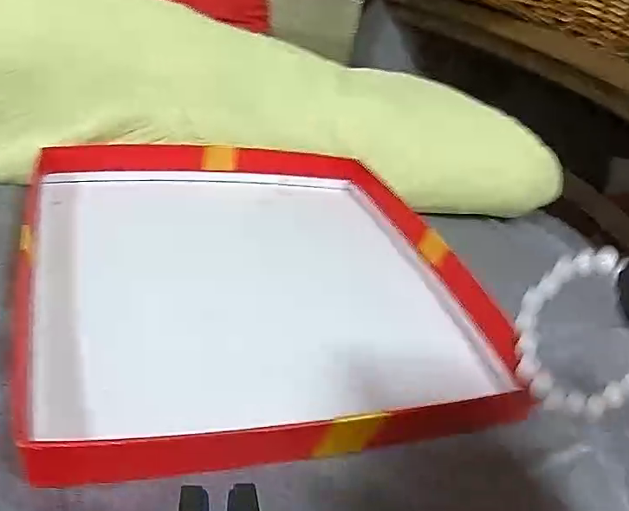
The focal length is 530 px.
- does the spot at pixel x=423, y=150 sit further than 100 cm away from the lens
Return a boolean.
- False
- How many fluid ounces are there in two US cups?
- 16 fluid ounces
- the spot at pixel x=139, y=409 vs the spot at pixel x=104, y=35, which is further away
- The spot at pixel x=104, y=35
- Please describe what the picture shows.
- The picture shows a shallow red box or lid with yellow bands and a white interior lying on a grey surface, with a long pale green cushion behind it and a ring of white beads to the right.
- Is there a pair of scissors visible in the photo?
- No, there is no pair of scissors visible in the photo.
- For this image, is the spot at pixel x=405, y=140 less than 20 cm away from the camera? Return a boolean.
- False
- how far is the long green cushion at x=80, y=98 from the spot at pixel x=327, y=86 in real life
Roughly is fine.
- About 21 cm
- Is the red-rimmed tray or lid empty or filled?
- It is empty.
